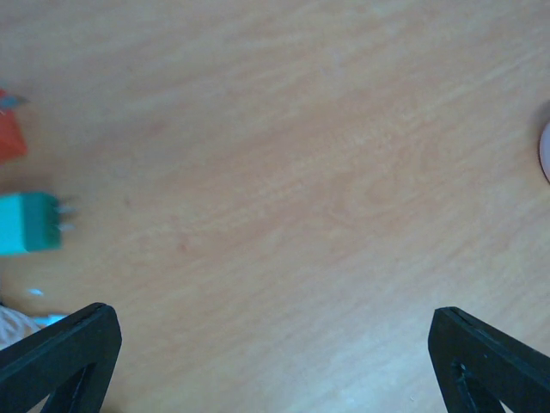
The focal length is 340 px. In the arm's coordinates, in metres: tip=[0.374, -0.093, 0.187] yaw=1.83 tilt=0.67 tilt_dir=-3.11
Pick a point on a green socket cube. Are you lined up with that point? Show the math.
Green socket cube: pixel (29, 214)
Spot straight below the gripper: (236, 290)
Offset right in the image ≈ -0.145 m
Offset up in the image ≈ 0.051 m
Image right, in the arm's axes = (cos(yaw), sin(yaw)) = (cos(1.83), sin(1.83)) = (-0.256, 0.967)
Image up, in the arm's axes = (-sin(yaw), cos(yaw)) = (-0.967, -0.256)
Move = offset right × image right + offset up × image up = -0.145 × (-0.256, 0.967) + 0.051 × (-0.967, -0.256) = (-0.012, -0.153) m
New position = tip + move = (0.374, -0.093) + (-0.012, -0.153) = (0.362, -0.246) m
Distance to move = √((-0.012)² + (-0.153)²) = 0.153 m
Lined up (within 0.02 m)? 0.153 ≥ 0.02, so no
